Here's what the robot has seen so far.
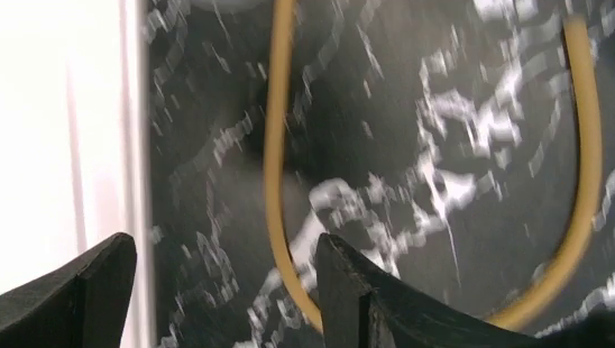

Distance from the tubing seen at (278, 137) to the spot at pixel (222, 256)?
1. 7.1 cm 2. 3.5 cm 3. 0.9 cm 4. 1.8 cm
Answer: 1. 7.1 cm
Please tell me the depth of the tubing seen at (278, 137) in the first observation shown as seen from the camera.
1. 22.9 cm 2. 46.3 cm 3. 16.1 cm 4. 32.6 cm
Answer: 1. 22.9 cm
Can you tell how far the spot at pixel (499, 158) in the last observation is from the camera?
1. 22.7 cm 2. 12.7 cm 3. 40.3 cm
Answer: 1. 22.7 cm
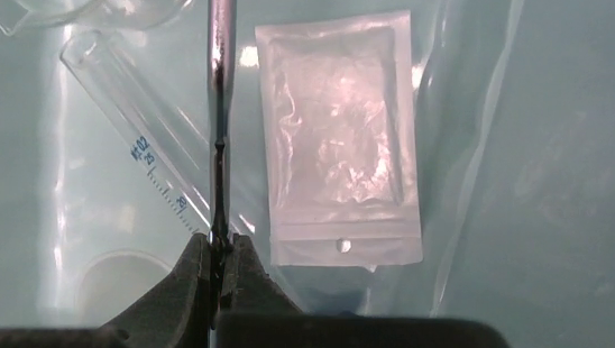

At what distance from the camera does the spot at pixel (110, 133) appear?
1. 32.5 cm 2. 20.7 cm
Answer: 2. 20.7 cm
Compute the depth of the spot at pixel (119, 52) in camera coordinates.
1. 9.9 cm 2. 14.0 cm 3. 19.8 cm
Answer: 3. 19.8 cm
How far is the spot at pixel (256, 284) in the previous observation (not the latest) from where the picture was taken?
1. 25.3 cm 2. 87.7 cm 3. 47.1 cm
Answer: 1. 25.3 cm
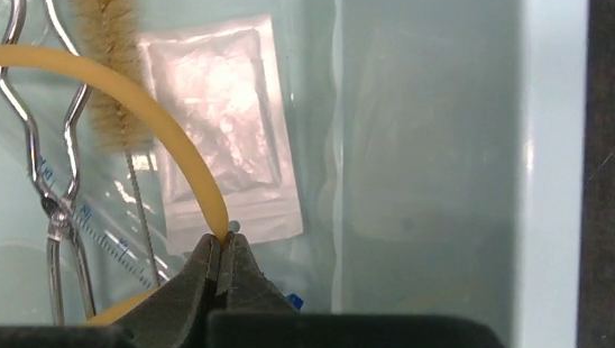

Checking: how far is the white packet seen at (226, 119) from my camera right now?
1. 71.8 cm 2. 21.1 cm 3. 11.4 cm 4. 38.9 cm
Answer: 2. 21.1 cm
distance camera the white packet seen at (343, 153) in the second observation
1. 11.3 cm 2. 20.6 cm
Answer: 2. 20.6 cm
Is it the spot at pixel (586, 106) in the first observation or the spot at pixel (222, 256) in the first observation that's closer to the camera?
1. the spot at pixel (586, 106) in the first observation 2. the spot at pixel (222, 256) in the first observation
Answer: 1. the spot at pixel (586, 106) in the first observation
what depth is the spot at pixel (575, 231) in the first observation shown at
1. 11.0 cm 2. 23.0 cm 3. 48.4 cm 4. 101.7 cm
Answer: 2. 23.0 cm
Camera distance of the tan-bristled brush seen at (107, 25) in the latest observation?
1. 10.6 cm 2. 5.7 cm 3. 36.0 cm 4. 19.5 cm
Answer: 4. 19.5 cm
